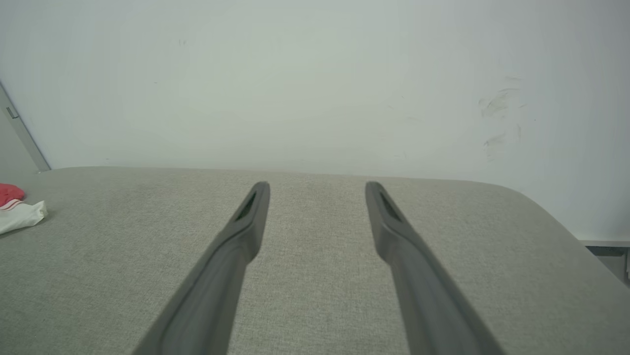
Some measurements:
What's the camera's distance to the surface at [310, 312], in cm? 22.6cm
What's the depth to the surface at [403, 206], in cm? 37.0cm
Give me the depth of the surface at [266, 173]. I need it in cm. 49.2cm
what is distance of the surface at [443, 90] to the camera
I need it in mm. 534mm
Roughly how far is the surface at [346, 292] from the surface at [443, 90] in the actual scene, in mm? 498mm
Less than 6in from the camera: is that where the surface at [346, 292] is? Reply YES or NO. NO
